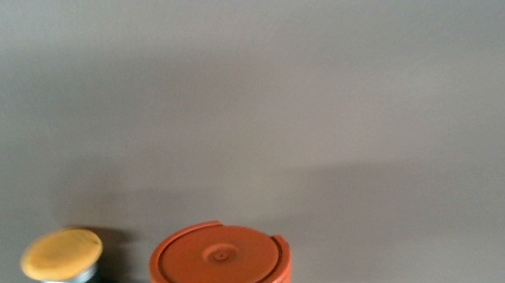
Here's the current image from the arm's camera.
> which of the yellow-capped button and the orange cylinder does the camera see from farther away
I'd go with the yellow-capped button.
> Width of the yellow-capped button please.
Something like 0.041 meters.
